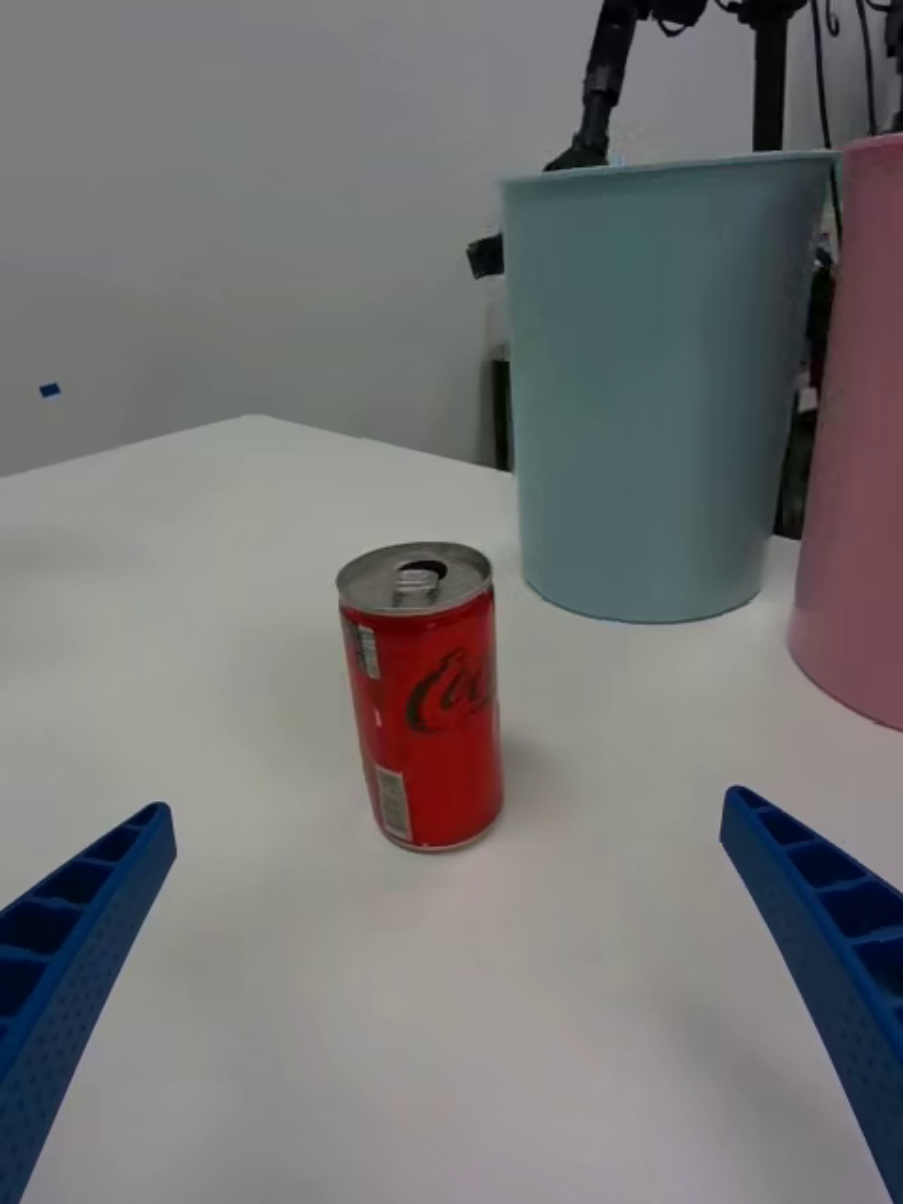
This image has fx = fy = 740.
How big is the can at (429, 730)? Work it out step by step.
True size ≈ 11.2 cm
Edge pixels: (411, 542), (441, 849)
Size in the image = √((441 - 411)² + (849 - 542)²) = 308 px
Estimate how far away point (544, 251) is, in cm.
34.3
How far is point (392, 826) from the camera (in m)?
0.271
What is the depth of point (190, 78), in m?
1.255
